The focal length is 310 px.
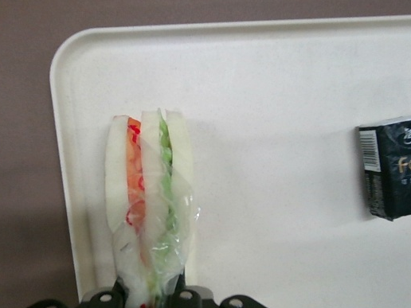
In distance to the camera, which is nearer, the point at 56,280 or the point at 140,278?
the point at 140,278

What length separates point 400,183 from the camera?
8.85 inches

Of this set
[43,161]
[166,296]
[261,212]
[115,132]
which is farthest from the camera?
[261,212]

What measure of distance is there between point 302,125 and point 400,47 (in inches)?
4.16

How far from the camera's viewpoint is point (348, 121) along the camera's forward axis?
0.832 feet

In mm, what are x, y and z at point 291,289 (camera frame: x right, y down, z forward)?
(71, 111, 249)

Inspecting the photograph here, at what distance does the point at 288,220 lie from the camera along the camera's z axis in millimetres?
247

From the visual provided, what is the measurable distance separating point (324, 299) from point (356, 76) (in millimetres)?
184

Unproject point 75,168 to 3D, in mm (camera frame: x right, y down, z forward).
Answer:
(-93, 10, 218)

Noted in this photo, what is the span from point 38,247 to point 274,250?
179 millimetres

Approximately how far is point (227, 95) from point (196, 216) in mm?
94

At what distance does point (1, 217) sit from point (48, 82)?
0.334 feet

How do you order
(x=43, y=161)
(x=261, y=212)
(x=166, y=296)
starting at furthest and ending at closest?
(x=261, y=212) → (x=43, y=161) → (x=166, y=296)

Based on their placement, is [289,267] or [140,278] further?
[289,267]

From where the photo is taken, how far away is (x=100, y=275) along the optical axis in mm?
222

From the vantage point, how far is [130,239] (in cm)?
13.5

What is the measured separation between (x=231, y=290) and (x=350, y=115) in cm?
17.0

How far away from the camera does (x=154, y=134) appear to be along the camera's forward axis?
0.562 feet

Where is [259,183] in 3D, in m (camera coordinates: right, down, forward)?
(0.042, 0.023, 0.242)

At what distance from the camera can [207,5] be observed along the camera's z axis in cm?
23.3

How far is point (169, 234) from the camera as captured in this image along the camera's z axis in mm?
137

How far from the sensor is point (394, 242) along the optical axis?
0.867 feet
